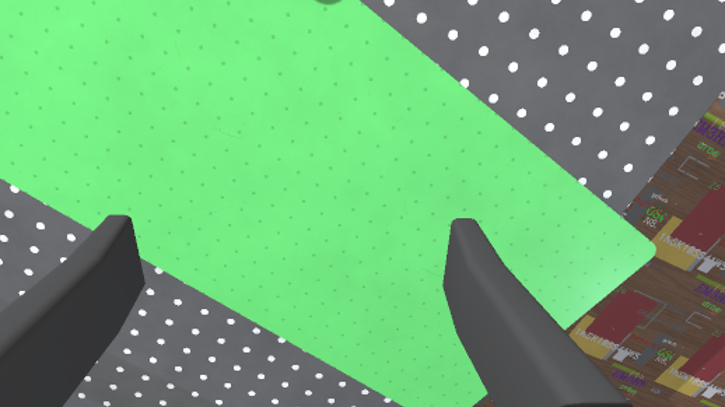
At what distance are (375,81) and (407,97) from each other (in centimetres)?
2.2

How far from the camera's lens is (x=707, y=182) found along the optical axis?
1356 mm

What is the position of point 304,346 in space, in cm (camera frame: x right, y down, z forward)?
(-4.6, 11.3, 41.2)

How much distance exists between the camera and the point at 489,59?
32.3cm

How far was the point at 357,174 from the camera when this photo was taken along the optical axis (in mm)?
350

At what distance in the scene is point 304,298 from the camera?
0.392 m

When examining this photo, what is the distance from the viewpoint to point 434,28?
313 mm

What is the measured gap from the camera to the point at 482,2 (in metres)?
0.308

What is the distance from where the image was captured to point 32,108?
1.047ft

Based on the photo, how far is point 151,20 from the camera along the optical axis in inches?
11.85

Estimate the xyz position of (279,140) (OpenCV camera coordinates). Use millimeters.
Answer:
(-54, -40, 337)

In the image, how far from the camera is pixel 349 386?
0.434 m

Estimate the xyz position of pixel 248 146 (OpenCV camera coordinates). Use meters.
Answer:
(-0.074, -0.037, 0.337)

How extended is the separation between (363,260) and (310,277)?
41 mm

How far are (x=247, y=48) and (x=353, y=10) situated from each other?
6.6cm

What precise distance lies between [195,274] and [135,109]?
125mm
